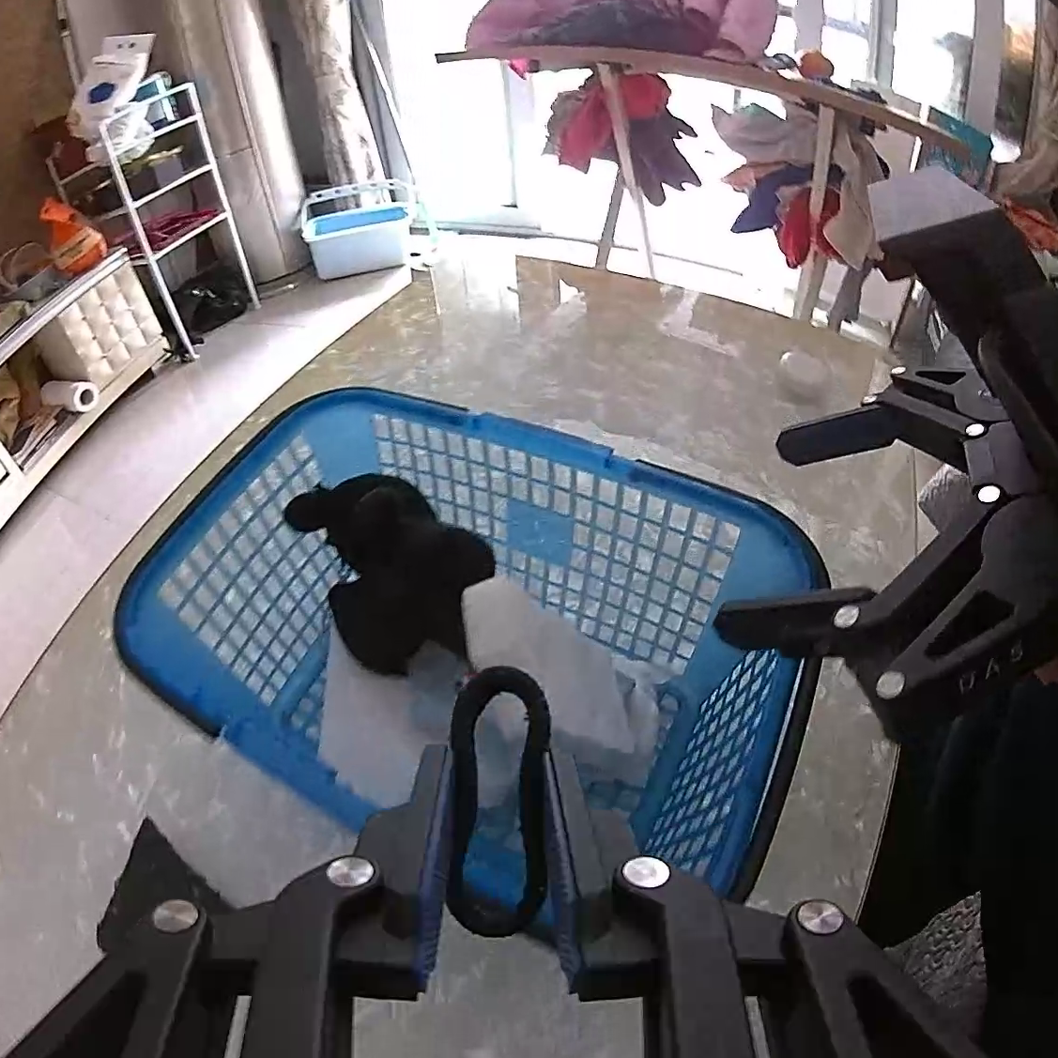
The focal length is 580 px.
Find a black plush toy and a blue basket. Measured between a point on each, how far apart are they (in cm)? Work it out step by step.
Black plush toy: pixel (415, 564), depth ≈ 22.5 cm
Blue basket: pixel (634, 552), depth ≈ 24.3 cm
Difference across the image ≈ 9.1 cm
Depth difference = 24.3 - 22.5 = 1.8 cm
Straight-line distance = sqrt(difference across the image^2 + depth difference^2) = sqrt(9.1^2 + 1.8^2) = 9.3 cm
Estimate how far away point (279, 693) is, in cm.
30.0
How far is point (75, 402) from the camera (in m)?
1.11
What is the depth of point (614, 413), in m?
0.43
